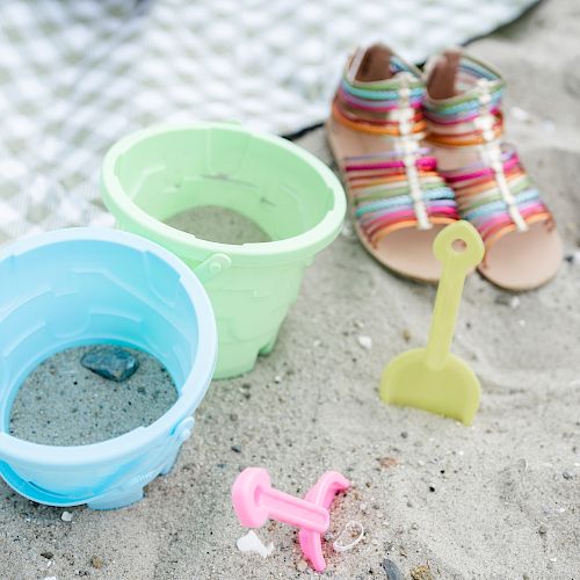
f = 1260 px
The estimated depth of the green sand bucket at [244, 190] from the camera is 917 millimetres.
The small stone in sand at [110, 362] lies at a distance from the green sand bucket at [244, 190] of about 181 millimetres.
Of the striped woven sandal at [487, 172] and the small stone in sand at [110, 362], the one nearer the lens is the small stone in sand.
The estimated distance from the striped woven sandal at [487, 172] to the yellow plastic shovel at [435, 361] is 200 millimetres.
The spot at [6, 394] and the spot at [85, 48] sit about 388 millimetres from each other.
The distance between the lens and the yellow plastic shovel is 818 millimetres.
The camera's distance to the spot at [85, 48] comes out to 1062 millimetres.
